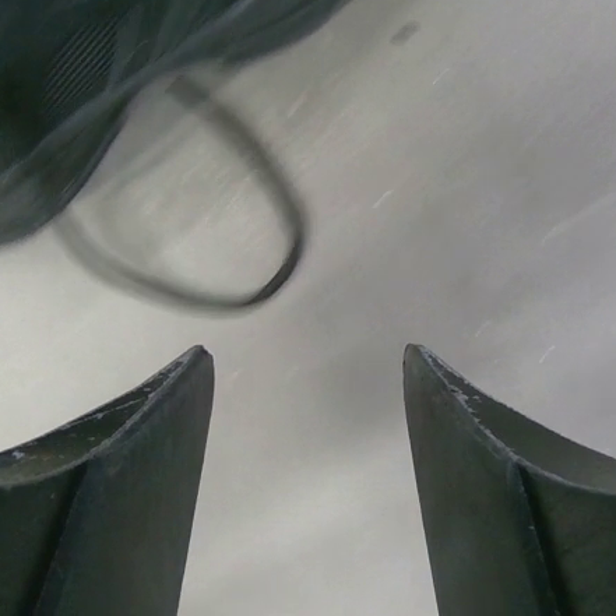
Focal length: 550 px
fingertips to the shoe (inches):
4
